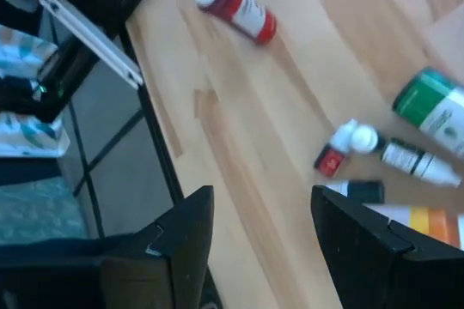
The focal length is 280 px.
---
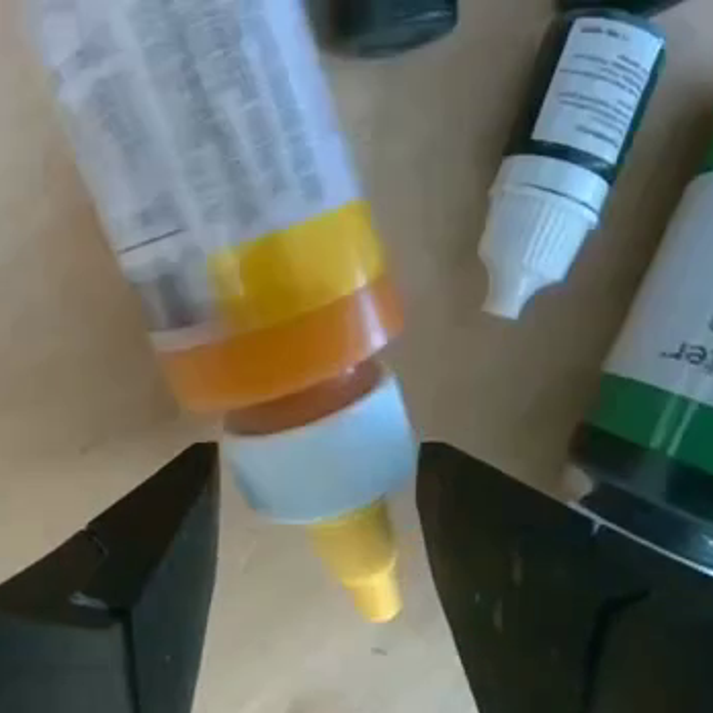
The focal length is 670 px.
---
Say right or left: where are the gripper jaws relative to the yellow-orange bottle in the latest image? right
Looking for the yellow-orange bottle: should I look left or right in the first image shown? right
